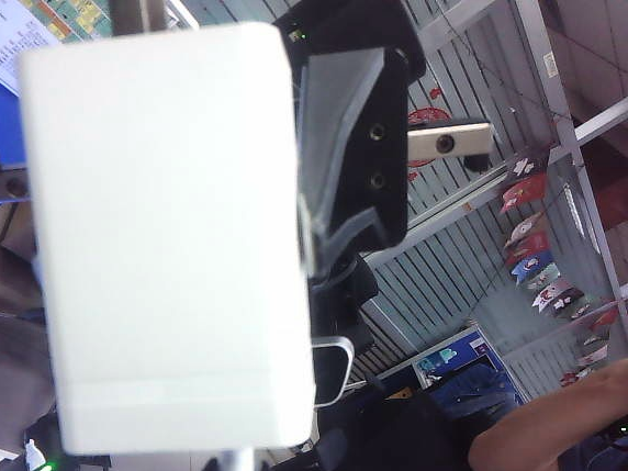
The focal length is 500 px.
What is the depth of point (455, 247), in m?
2.82
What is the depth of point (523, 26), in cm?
206.4
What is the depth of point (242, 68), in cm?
7.6
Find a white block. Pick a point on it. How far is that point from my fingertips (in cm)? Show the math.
Where the fingertips would meet: pixel (237, 464), depth ≈ 9.5 cm
White block: pixel (160, 143), depth ≈ 7.6 cm
Ahead = object depth - fingertip depth = 7.6 - 9.5 = -1.9 cm
Right of the fingertips ≈ -1.0 cm
Down from the fingertips ≈ -5.6 cm
Distance = √(ahead² + right² + down²) = √((-1.9)² + (-1.0)² + (-5.6)²) = 6.0 cm
